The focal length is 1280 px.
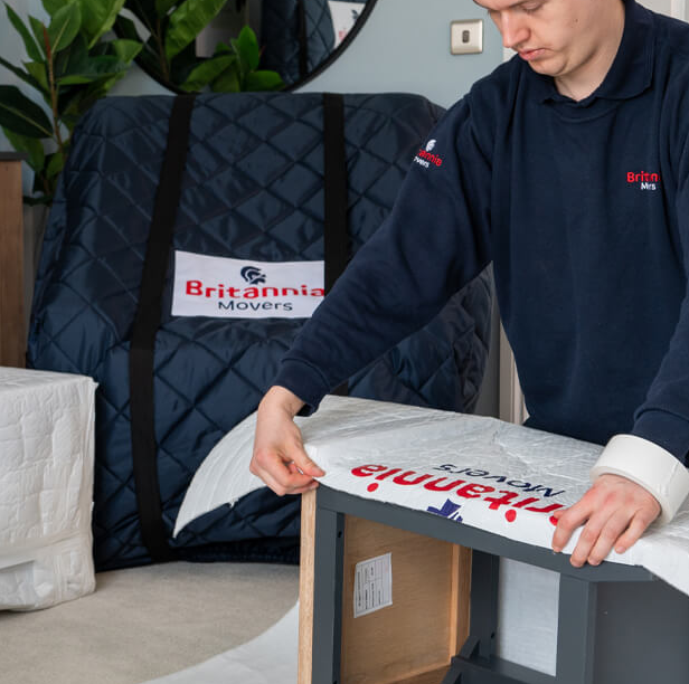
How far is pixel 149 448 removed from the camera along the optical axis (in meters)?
2.41

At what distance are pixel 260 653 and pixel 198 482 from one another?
378 millimetres

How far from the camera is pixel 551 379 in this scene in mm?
1581

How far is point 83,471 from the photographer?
2.27m

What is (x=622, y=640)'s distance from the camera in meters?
1.33

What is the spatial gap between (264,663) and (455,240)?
71cm

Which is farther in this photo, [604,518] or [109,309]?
[109,309]

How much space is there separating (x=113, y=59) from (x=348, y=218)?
870mm

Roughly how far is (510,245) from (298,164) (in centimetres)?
123

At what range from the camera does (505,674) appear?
168 centimetres

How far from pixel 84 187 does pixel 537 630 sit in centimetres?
151

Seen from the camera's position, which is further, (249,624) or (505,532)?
(249,624)

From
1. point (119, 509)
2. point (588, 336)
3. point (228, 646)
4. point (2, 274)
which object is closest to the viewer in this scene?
point (588, 336)

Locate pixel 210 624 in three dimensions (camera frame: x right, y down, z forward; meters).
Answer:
(-0.22, 0.47, 2.16)

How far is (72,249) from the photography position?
265cm

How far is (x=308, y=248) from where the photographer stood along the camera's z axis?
2628mm

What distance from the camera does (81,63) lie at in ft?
10.5

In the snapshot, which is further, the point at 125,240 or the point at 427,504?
the point at 125,240

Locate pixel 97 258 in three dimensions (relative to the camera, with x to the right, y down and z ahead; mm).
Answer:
(-494, -168, 2620)

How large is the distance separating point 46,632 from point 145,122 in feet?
3.81

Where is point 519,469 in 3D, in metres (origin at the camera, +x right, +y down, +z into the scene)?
(0.19, 0.14, 1.40)

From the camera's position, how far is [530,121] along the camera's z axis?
4.98ft

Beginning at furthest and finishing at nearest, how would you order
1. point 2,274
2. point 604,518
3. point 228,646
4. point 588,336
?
point 2,274, point 228,646, point 588,336, point 604,518
